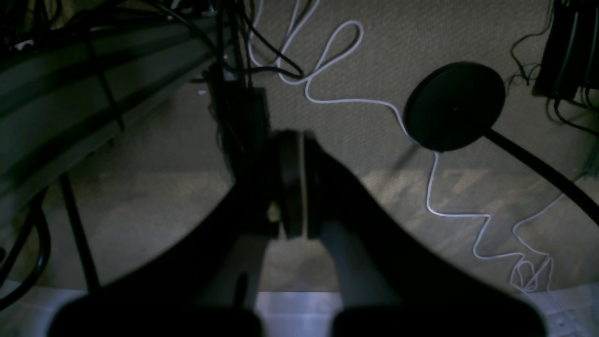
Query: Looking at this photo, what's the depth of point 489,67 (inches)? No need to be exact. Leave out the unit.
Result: 21
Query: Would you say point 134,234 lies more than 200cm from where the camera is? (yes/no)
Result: no
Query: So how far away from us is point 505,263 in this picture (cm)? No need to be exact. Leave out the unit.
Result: 88
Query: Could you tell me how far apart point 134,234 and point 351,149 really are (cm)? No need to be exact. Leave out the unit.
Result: 70
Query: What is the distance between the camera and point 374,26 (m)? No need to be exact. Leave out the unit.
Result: 0.51
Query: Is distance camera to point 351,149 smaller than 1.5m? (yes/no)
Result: yes
